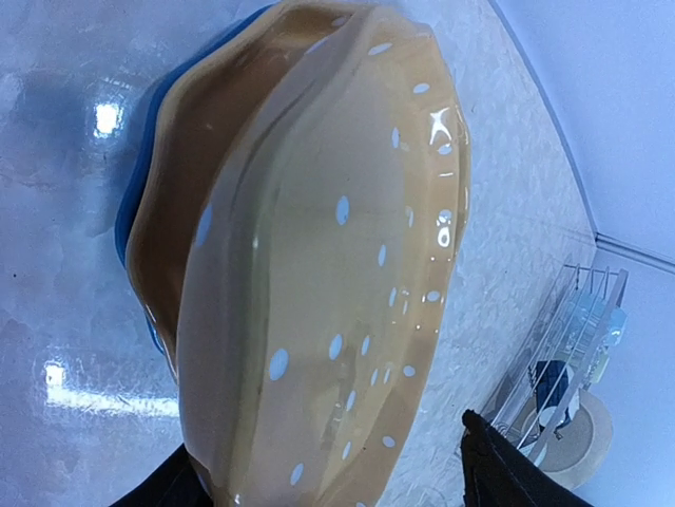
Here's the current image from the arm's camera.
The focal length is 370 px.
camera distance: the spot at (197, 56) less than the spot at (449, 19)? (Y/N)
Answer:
Y
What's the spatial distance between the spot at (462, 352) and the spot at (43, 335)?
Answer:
roughly 14.2 in
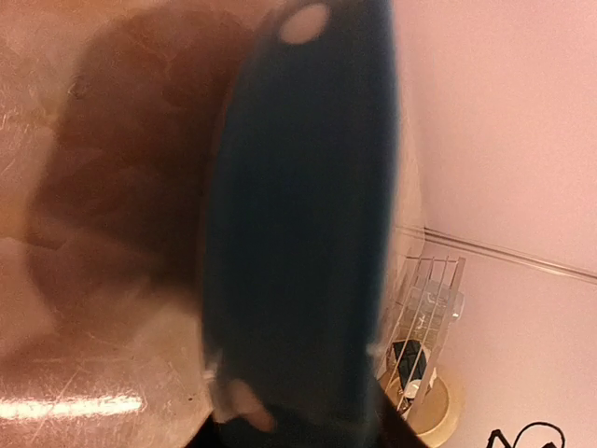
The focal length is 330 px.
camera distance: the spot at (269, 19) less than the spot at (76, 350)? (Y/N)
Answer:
N
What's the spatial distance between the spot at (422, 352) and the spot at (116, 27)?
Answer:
roughly 22.4 in
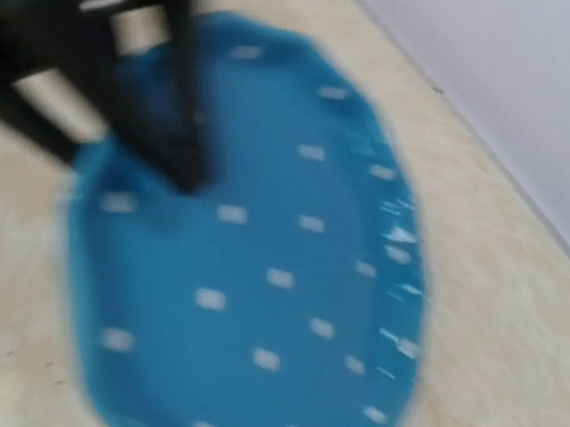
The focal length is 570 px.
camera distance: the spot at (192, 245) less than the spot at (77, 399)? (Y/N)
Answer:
Y
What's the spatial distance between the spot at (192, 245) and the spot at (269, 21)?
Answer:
roughly 13.4 in
